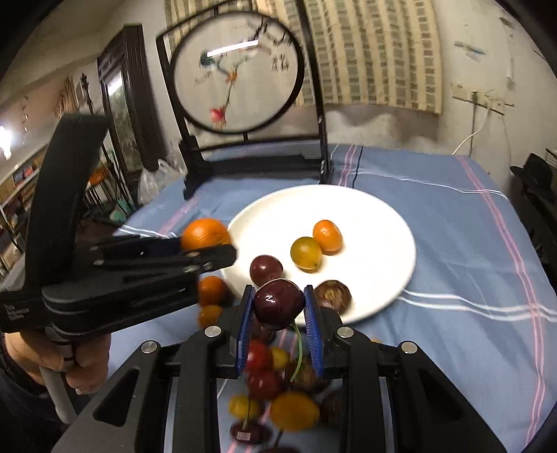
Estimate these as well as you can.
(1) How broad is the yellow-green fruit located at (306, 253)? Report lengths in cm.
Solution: That'd be about 3.8 cm.
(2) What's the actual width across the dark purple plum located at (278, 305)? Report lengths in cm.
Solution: Roughly 2.5 cm.
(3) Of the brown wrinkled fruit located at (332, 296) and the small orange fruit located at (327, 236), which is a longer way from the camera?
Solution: It would be the small orange fruit.
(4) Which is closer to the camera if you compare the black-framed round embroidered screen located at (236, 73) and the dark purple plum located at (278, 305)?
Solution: That's the dark purple plum.
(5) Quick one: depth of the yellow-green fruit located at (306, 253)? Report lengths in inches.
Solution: Maybe 9.7 in.
